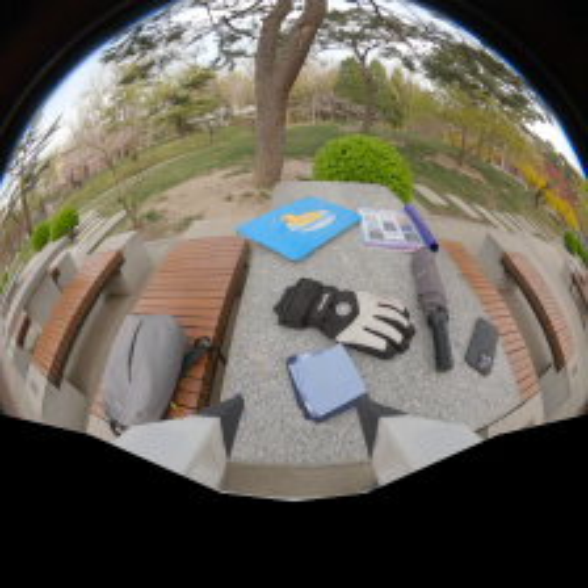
Of the blue folder at (x=300, y=227) and point (x=216, y=245), which sits deeper in the scene? It may not be in the frame, in which case answer "not visible". point (x=216, y=245)
Locate the folded dark umbrella with one point. It may not be in the frame, in which case answer "not visible". (x=431, y=305)
Work out whether point (x=242, y=479) or point (x=242, y=248) is the more distant one. point (x=242, y=248)
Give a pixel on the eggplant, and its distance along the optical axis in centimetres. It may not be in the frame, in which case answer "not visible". not visible
Compute the depth of the small blue notebook in camera coordinates. Use centimetres. A rough figure will do. It may not be in the frame, in which case answer "not visible". 32 centimeters
